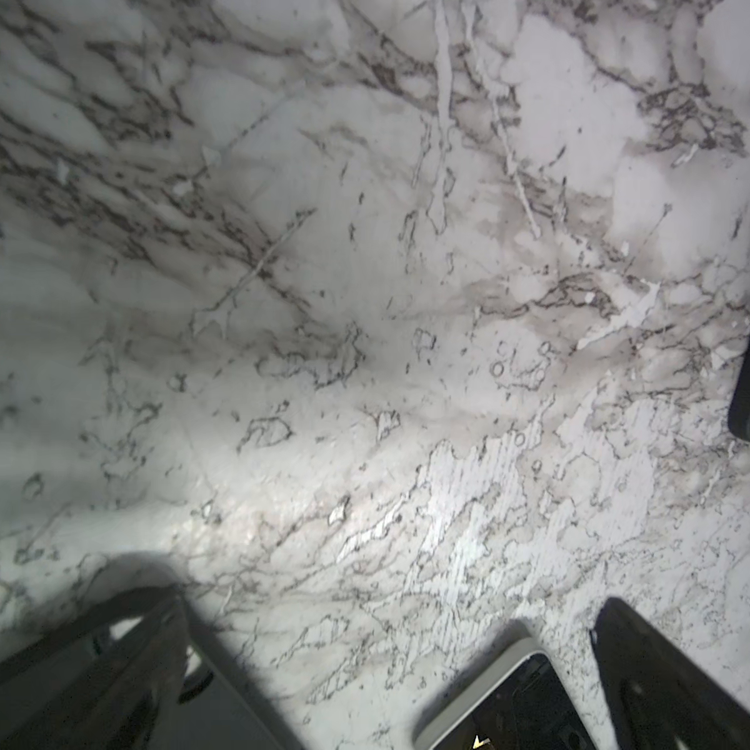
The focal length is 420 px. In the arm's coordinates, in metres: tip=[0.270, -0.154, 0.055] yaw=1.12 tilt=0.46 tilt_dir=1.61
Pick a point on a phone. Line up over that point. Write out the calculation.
Phone: at (514, 709)
Going straight down, the gripper lands at: (320, 511)
Error right in the image ~ 0.081 m
Error up in the image ~ -0.106 m
Image right, in the arm's axes = (cos(yaw), sin(yaw)) = (cos(1.12), sin(1.12)) = (0.436, 0.900)
Image up, in the arm's axes = (-sin(yaw), cos(yaw)) = (-0.900, 0.436)
Move = error right * image right + error up * image up = 0.081 * (0.436, 0.900) + (-0.106) * (-0.900, 0.436) = (0.131, 0.027) m
Goal = tip + move = (0.270, -0.154) + (0.131, 0.027) = (0.401, -0.127) m
Length of the move = sqrt(0.131**2 + 0.027**2) = 0.134 m
Lined up to begin with (within 0.02 m)? 0.134 >= 0.02, so no
